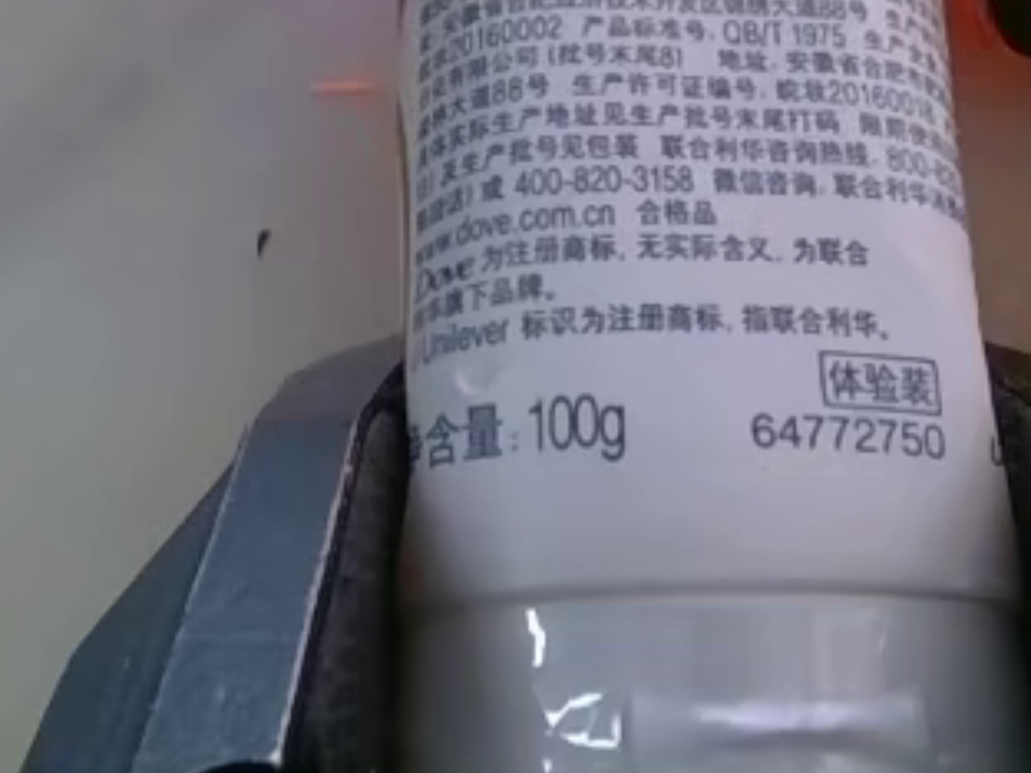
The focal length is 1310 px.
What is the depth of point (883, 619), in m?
0.072
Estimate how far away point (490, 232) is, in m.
0.080
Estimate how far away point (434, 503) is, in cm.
7.6
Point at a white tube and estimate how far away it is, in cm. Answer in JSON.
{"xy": [712, 559], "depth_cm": 7.1}
